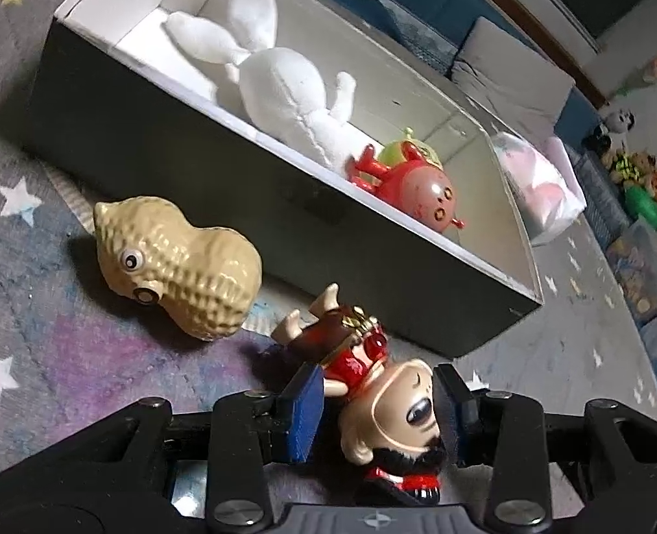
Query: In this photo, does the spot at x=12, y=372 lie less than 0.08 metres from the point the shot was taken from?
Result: No.
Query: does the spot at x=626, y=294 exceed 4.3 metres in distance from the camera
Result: No.
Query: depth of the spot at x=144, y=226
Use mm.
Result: Close to 169 millimetres.
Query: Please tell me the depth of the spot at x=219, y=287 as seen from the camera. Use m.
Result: 0.174 metres, roughly.
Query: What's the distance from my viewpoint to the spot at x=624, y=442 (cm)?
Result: Maybe 7.1 centimetres.
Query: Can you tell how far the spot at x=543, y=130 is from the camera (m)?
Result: 2.013 metres, roughly.
